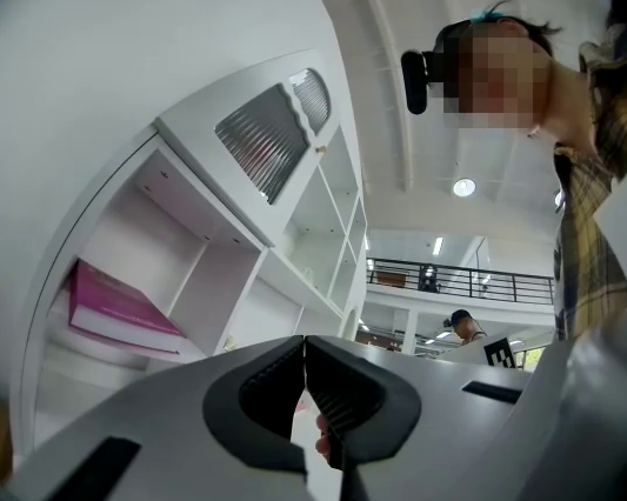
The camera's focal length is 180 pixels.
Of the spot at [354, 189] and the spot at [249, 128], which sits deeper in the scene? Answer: the spot at [354, 189]
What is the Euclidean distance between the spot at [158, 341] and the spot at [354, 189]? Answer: 972 mm
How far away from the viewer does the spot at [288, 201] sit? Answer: 384 mm
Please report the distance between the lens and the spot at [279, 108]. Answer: 335 mm
